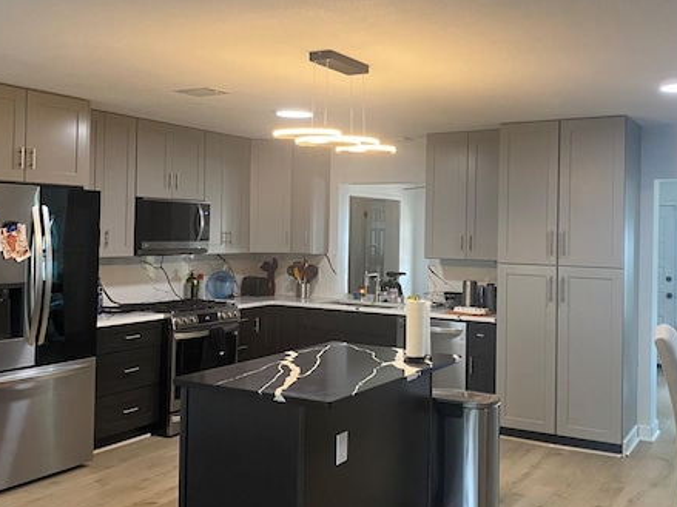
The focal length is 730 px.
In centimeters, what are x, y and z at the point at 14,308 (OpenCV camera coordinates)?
(-184, 31, 427)

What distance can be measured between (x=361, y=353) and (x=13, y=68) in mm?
2325

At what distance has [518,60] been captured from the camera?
331cm

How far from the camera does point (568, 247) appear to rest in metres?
5.10

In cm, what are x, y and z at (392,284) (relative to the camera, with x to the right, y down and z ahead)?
(49, 28, 655)

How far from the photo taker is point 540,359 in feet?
17.2

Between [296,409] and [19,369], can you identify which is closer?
[296,409]

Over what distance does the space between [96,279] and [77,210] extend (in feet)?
1.55

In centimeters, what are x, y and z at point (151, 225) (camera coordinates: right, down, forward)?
(-142, -22, 564)

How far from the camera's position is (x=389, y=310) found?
597cm

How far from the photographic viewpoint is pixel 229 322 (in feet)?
19.3

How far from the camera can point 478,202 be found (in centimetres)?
580

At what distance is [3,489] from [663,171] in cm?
480

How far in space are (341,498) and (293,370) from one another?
0.59m

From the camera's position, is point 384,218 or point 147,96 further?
point 384,218

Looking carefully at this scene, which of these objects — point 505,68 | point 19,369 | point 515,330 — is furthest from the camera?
point 515,330

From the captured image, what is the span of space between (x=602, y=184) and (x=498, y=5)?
9.18 ft

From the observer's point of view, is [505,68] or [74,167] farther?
[74,167]

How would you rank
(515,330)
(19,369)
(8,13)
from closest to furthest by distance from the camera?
(8,13) < (19,369) < (515,330)

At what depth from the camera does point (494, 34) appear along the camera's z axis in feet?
9.38

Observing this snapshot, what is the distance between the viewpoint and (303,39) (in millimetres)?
3014

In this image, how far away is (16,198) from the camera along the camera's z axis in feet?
13.8

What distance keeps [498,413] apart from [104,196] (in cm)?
315
